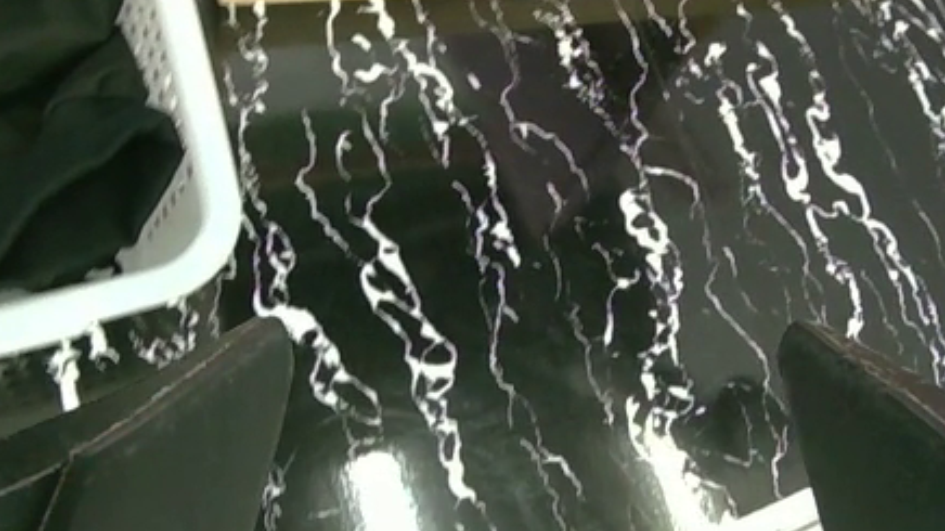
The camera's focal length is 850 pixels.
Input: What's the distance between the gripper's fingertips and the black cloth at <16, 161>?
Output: 26.1 cm
